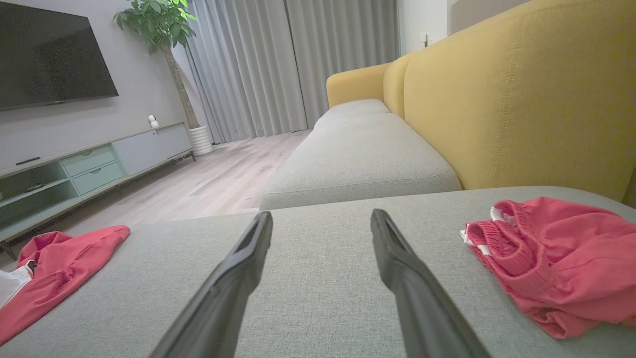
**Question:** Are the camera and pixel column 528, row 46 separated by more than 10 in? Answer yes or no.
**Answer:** yes

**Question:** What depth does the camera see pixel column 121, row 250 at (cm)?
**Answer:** From the viewpoint of this photo, pixel column 121, row 250 is 44.7 cm away.

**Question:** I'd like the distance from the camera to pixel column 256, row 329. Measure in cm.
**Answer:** The camera is separated from pixel column 256, row 329 by 23.6 cm.

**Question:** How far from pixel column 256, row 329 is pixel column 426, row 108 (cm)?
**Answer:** Going straight from pixel column 426, row 108 to pixel column 256, row 329 covers 101.7 cm.

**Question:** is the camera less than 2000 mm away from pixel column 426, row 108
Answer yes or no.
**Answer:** yes

